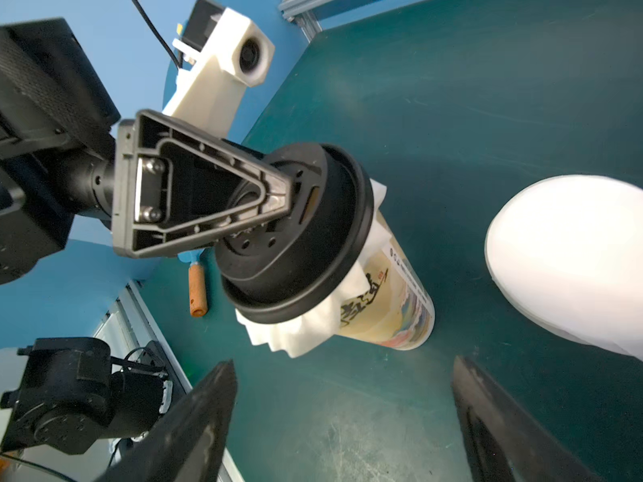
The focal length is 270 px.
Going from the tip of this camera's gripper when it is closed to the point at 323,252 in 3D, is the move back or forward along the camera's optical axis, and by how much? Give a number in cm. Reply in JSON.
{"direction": "forward", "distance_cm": 2.2}

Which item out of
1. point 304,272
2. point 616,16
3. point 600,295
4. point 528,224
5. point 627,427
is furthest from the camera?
point 616,16

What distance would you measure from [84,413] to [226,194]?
28.9 centimetres

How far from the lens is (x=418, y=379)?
0.757 feet

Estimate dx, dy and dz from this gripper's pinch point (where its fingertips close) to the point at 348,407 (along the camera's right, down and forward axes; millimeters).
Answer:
(20, 95, 156)

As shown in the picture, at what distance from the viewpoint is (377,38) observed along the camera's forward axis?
553mm

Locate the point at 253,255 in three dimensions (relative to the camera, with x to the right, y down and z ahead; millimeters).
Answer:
(-30, 6, 122)

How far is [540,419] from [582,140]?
0.783ft

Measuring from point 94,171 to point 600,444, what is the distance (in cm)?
35.3

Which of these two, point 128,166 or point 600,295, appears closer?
point 128,166

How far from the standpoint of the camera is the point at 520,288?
0.216 meters

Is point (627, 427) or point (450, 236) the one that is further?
point (450, 236)

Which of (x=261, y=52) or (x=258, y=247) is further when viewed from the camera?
(x=261, y=52)

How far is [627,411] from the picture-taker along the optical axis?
16.1 cm

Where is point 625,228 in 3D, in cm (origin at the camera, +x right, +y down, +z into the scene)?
(23.8, -0.9, 19.7)

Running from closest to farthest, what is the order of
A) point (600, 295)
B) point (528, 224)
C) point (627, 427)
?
point (627, 427) → point (600, 295) → point (528, 224)

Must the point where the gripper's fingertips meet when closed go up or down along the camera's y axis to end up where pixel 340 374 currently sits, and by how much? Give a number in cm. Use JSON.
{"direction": "down", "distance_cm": 7.5}

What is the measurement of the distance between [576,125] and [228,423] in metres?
0.369

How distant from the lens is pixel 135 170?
0.130 metres

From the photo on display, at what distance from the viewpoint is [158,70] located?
21.88 inches

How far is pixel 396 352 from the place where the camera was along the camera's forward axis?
0.250 metres

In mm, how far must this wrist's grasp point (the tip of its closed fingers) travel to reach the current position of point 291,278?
43

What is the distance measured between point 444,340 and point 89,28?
70.8 cm

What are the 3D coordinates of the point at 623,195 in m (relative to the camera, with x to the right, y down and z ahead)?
(0.247, -0.034, 0.205)

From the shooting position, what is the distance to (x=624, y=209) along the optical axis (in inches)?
7.94

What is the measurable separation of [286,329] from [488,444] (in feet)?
0.264

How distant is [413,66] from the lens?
0.442 m
